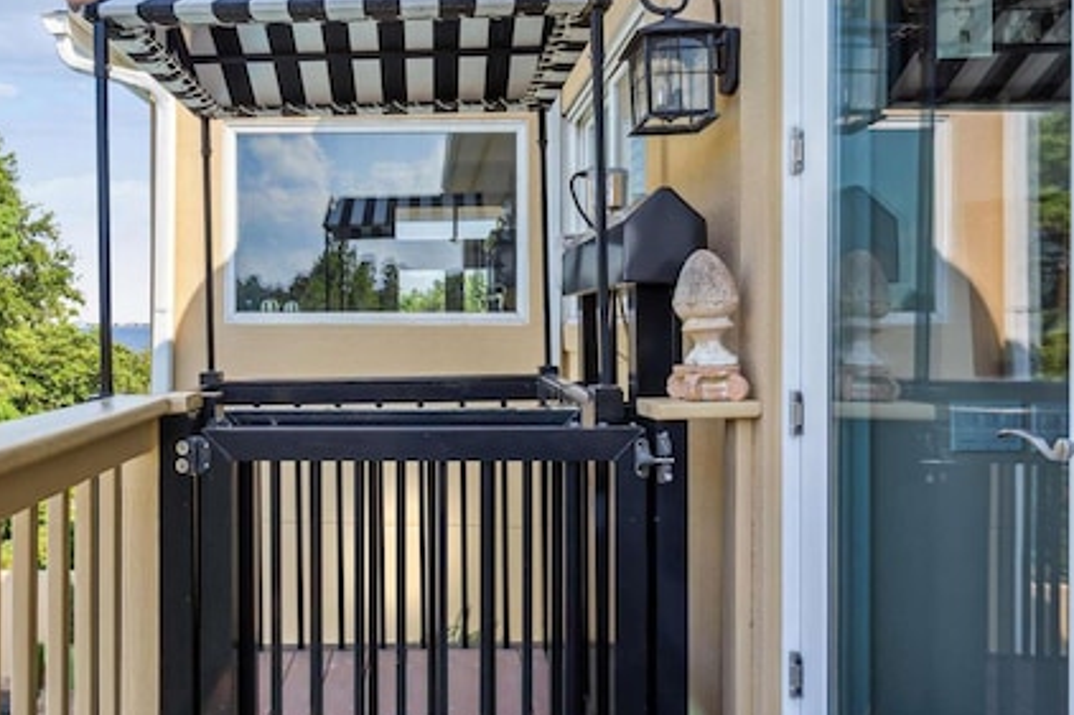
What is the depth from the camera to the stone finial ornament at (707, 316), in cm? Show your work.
Edges: (708, 249), (707, 401)
True size across the line of sight ≈ 34.8 cm
Size in pixels = √((708 − 707)² + (401 − 249)²) = 152 px
Focal length ≈ 980 px
Depth = focal length × true size / size in pixels = 980 × 34.8 / 152 = 224.4 cm
